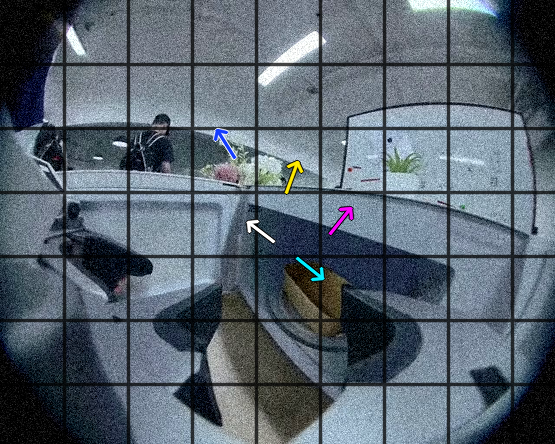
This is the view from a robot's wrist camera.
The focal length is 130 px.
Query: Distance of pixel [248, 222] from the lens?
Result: 26.5 centimeters
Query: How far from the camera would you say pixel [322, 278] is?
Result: 28.1 centimeters
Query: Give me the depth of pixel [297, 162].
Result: 376.7 centimeters
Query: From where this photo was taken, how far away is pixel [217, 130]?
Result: 246.4 centimeters
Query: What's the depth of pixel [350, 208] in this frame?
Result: 9.5 centimeters
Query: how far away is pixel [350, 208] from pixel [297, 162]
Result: 413.5 centimeters
